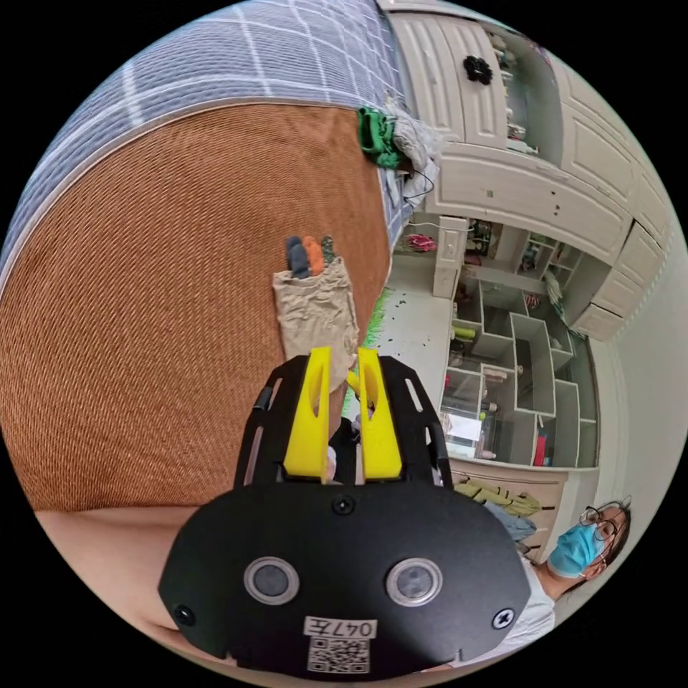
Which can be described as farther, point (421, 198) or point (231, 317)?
point (421, 198)

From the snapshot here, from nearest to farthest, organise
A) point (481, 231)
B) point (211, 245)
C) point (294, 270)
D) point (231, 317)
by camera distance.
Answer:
point (211, 245) < point (231, 317) < point (294, 270) < point (481, 231)

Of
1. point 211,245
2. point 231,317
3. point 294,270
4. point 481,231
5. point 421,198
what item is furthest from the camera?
point 481,231

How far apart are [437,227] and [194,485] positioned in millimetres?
2200

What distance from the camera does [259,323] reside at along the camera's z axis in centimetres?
31.0

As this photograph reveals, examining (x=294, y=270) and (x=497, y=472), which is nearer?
(x=294, y=270)

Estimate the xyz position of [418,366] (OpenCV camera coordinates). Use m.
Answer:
(0.745, 0.177, 1.959)

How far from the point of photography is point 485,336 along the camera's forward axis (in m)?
2.04

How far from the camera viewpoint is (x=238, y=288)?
25.7 cm

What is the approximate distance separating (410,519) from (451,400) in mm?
2239

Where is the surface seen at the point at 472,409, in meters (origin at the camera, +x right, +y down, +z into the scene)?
(1.276, 0.606, 1.730)

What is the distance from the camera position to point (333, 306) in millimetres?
506

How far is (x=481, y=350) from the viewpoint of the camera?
7.318 ft

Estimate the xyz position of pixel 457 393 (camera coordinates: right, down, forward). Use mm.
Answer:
(1223, 487, 1966)

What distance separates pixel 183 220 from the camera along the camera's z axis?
15.3cm

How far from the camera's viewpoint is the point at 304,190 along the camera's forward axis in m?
0.33

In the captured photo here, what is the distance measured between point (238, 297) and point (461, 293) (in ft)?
9.95

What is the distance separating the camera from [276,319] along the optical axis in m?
0.35

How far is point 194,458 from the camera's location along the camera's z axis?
0.685 feet

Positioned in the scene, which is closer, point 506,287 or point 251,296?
point 251,296

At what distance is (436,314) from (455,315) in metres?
0.28

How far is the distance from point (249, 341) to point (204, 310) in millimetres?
93

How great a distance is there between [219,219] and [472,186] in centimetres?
181.3
